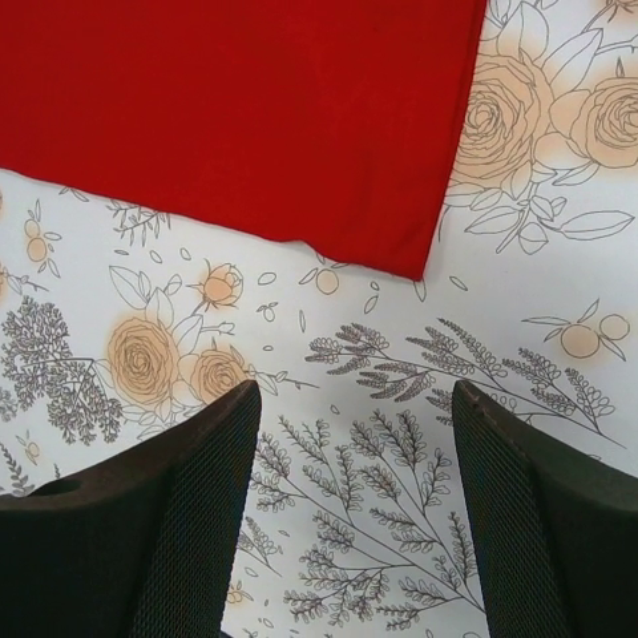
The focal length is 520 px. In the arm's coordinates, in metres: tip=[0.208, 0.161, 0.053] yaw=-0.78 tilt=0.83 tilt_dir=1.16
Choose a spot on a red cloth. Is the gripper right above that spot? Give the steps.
Red cloth: at (281, 120)
Spot straight below the gripper: (399, 366)
Offset right in the image ≈ -0.044 m
Offset up in the image ≈ 0.089 m
Image right, in the arm's axes = (cos(yaw), sin(yaw)) = (cos(-0.78), sin(-0.78)) = (0.711, -0.703)
Image up, in the arm's axes = (-sin(yaw), cos(yaw)) = (0.703, 0.711)
Move = offset right · image right + offset up · image up = -0.044 · (0.711, -0.703) + 0.089 · (0.703, 0.711) = (0.031, 0.094) m
Target = tip + move = (0.208, 0.161) + (0.031, 0.094) = (0.239, 0.255) m
Distance to move = √(0.031² + 0.094²) = 0.099 m
Lined up (within 0.02 m)? 0.099 ≥ 0.02, so no
